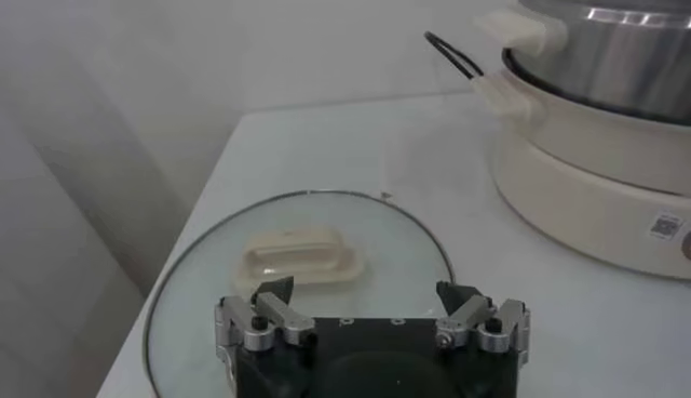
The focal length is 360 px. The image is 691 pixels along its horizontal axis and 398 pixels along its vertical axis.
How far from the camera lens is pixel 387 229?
1.278 ft

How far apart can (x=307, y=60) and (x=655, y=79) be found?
48.2 centimetres

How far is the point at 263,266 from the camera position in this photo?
1.043 ft

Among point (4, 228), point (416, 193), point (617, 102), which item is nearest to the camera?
point (617, 102)

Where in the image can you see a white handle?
[295, 256]

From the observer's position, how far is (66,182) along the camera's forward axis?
28.92 inches

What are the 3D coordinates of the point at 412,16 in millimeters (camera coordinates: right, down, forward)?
(105, -292, 564)

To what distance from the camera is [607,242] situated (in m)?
0.32

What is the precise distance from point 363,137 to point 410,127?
0.265 feet

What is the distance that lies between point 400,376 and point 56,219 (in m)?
0.66

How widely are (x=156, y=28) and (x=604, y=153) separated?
2.064 feet

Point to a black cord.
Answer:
(452, 54)

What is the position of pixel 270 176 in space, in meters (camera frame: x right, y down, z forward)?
(-0.107, -0.033, 0.493)

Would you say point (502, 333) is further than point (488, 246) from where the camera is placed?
No

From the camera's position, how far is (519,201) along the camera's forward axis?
38.1 cm

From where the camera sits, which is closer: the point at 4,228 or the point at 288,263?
the point at 288,263

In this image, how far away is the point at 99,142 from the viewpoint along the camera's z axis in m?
0.68

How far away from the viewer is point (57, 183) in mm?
567

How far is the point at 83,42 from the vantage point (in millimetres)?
570
